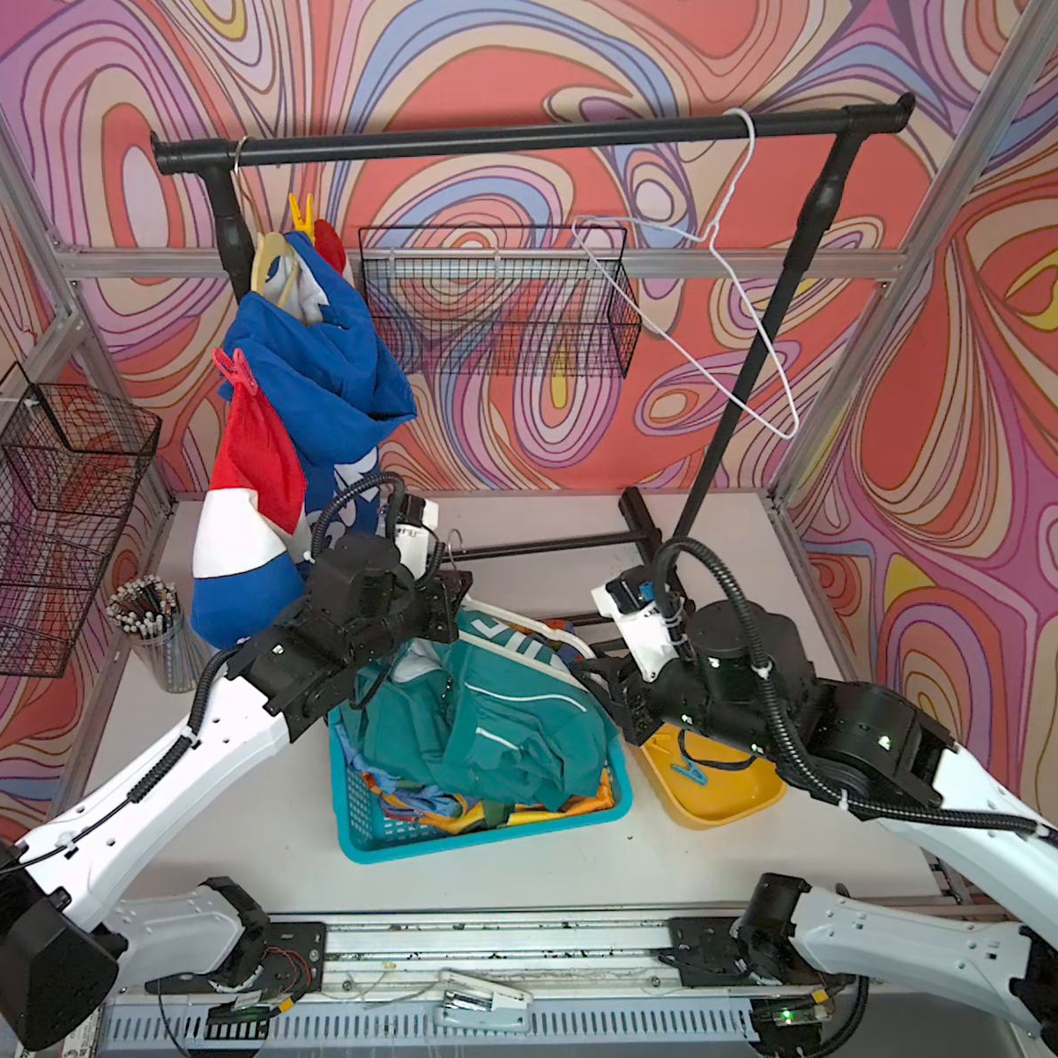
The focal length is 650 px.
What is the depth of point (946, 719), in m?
0.860
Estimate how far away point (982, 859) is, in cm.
41.4
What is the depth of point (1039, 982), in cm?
48.0
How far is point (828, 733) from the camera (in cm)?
44.9
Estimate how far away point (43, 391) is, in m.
0.828
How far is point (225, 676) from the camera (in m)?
0.506
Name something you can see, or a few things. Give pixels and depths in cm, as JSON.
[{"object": "clear pencil cup", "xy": [144, 614], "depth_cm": 83.9}]
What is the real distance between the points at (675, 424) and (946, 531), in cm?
43.8
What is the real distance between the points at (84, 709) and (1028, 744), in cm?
125.7
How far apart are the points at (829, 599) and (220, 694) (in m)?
1.058
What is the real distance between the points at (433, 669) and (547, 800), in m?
0.206
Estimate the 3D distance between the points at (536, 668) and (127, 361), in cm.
81.3
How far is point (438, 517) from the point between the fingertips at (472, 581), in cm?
10.4
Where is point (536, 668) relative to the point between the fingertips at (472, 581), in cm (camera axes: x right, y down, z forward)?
6.8, 9.3, -2.7
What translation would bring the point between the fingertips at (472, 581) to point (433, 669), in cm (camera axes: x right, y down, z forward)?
-4.5, 11.4, 8.8
